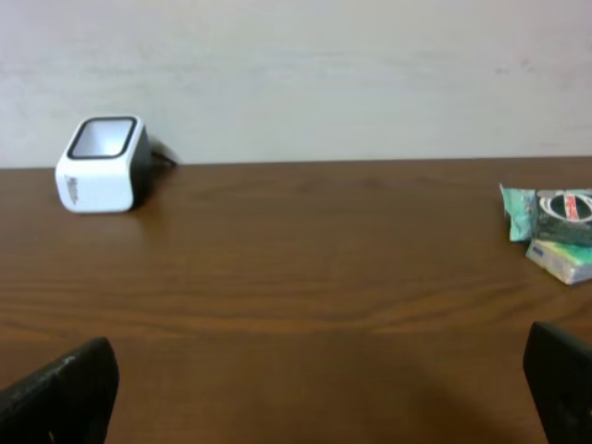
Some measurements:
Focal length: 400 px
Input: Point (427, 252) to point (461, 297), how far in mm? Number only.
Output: 71
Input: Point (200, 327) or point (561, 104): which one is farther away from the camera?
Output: point (561, 104)
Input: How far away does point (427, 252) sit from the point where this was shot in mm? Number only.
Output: 410
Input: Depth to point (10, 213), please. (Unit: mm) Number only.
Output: 511
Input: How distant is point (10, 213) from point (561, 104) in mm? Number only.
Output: 770
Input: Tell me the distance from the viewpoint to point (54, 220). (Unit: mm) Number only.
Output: 492
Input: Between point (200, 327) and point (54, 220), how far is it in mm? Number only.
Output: 281
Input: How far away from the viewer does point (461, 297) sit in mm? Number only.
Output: 350
